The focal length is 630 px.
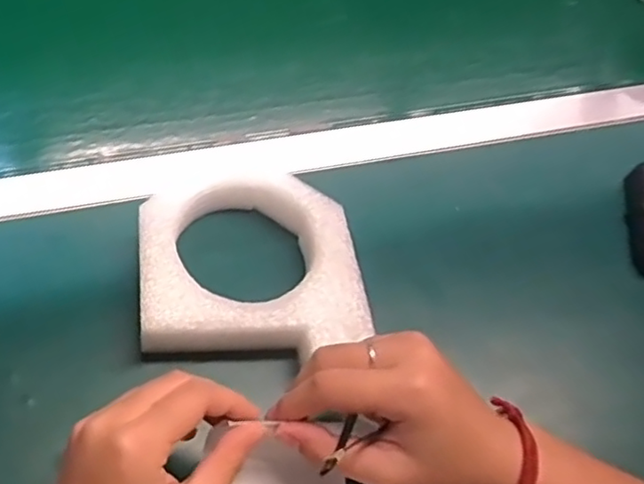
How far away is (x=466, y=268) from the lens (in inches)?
21.04

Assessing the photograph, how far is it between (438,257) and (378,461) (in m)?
0.237

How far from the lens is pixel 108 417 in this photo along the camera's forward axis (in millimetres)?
285

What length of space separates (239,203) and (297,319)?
0.107 m

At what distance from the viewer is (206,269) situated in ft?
1.507

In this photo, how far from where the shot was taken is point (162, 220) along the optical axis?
0.422m

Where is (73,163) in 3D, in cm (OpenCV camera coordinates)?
(-20.8, -6.5, 48.8)

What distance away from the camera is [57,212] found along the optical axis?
44.8cm

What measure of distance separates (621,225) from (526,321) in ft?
0.386

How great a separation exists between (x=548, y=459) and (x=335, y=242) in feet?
0.568

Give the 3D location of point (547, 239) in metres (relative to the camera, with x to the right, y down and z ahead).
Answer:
(0.166, -0.004, 0.547)

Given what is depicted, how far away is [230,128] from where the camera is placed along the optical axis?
1.769 ft

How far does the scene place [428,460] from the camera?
326 mm

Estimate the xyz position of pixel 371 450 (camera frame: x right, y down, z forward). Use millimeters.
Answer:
(20, 101, 327)

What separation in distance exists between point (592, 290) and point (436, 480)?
26.0 cm

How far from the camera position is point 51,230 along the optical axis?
43.7 cm

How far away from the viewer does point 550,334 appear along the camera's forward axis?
51.9cm
